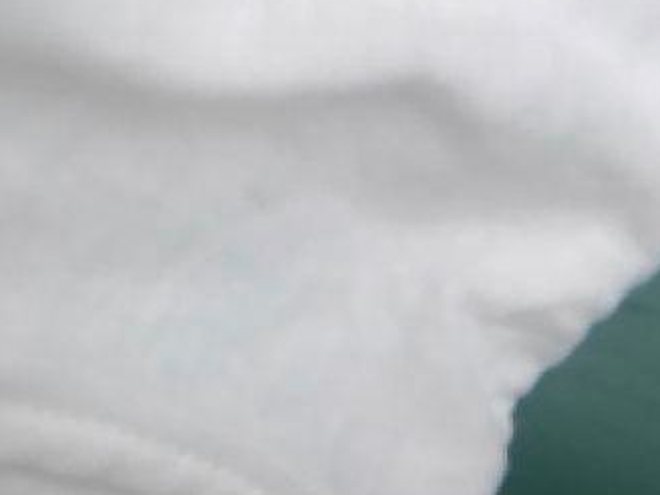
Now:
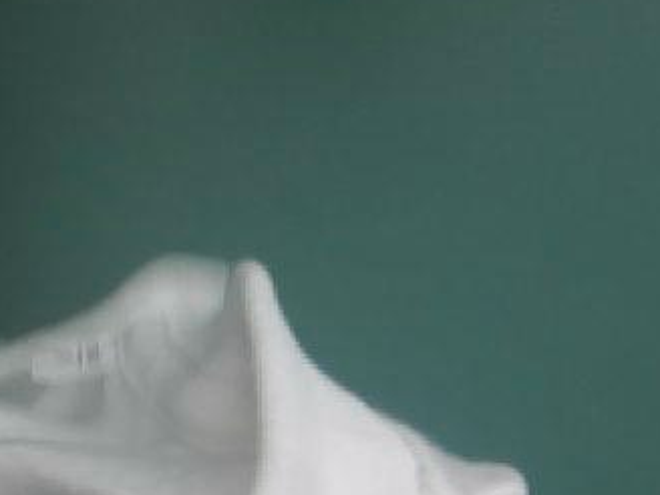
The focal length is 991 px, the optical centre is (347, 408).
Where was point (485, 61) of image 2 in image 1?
out of view
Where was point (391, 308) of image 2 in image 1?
out of view
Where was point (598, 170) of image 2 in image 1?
out of view
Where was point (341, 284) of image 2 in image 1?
out of view
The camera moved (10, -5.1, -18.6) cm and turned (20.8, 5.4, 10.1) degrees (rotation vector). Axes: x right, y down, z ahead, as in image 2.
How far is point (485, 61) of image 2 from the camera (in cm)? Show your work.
Same point in image 1: out of view, so can't triangulate
Estimated depth ≈ 33.8 cm
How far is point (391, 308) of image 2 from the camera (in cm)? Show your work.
Same point in image 1: out of view, so can't triangulate
Estimated depth ≈ 32.6 cm
